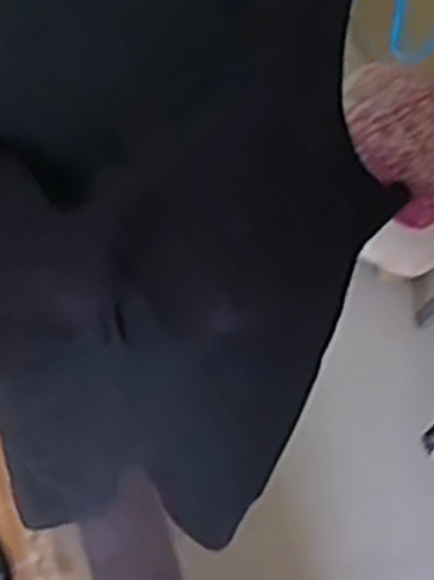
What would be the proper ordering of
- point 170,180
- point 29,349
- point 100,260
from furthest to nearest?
point 29,349 → point 100,260 → point 170,180

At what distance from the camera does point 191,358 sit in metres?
0.60

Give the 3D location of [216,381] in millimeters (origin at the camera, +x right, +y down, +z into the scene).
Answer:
(-1, 61, 614)

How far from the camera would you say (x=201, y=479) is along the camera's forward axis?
2.384ft

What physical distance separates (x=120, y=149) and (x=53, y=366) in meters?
0.19

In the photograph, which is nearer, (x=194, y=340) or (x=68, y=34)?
(x=68, y=34)

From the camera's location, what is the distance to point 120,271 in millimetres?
543

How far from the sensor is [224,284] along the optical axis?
528 mm

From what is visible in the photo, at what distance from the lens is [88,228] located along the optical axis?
51.9 cm

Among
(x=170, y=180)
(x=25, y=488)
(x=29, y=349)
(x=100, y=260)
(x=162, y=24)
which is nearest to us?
(x=162, y=24)

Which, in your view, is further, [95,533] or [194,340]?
[95,533]

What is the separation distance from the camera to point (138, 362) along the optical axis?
0.61m

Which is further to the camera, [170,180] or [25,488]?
[25,488]

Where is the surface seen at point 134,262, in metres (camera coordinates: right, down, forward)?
(-0.048, -0.016, 0.535)

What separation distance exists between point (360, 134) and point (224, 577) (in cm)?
70.4

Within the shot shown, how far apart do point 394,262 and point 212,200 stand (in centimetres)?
108.7

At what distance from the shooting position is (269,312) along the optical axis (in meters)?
0.55

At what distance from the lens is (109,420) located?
674mm

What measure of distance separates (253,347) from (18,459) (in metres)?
0.27

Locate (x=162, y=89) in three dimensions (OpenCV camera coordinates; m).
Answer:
(-0.026, -0.094, 0.447)

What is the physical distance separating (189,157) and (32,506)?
0.42 metres

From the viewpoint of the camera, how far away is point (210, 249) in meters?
0.51
